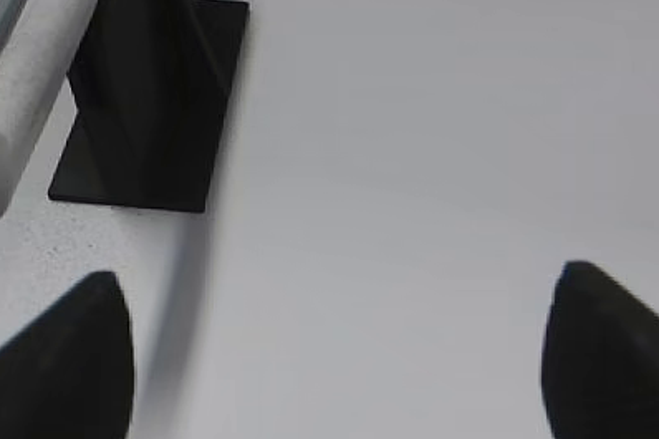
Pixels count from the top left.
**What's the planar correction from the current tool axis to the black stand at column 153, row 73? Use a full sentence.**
The sideways and vertical offset from the gripper's axis to the black stand at column 153, row 73 is 89 millimeters left and 52 millimeters down.

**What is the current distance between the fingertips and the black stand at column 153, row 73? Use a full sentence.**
From the fingertips, the distance to the black stand at column 153, row 73 comes to 303 millimeters.

